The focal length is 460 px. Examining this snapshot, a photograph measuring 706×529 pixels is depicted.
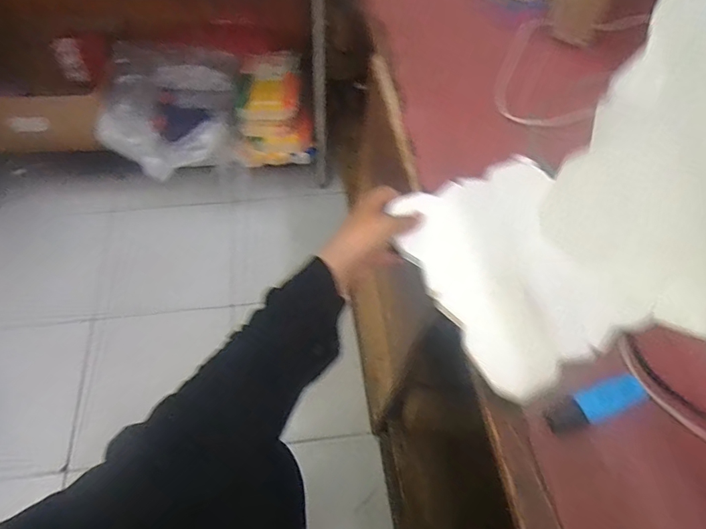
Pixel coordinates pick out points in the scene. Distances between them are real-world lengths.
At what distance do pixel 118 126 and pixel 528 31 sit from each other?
3.468 ft

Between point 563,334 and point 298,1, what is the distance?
4.858 feet

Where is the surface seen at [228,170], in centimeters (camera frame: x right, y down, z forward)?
(-37.2, -28.2, 135.2)

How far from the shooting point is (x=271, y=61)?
1.305 meters

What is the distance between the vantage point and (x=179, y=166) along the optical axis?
1.317 metres

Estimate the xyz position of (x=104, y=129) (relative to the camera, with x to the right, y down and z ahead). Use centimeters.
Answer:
(-70.1, -38.1, 125.7)

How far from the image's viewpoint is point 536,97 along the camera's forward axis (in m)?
0.688

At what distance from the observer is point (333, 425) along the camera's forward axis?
1208mm

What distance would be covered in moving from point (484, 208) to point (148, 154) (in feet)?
3.588

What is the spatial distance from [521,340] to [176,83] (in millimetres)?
1213

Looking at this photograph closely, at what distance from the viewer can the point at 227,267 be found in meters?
1.501

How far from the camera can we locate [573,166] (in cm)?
40.7

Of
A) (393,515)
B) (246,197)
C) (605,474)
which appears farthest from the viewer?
(246,197)

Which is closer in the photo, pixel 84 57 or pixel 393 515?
pixel 393 515

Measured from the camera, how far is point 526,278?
525 mm

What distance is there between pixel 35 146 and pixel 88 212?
25.0 cm

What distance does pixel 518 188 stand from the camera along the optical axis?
1.926 ft

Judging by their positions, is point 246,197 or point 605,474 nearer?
point 605,474

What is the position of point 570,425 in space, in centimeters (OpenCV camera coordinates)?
(20.4, 15.1, 45.3)

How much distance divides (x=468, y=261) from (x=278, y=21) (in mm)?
1419

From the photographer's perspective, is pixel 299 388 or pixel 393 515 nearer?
pixel 299 388

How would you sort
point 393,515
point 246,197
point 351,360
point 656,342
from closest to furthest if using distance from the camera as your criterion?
point 656,342 < point 393,515 < point 351,360 < point 246,197

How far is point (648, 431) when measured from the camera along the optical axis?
455 millimetres
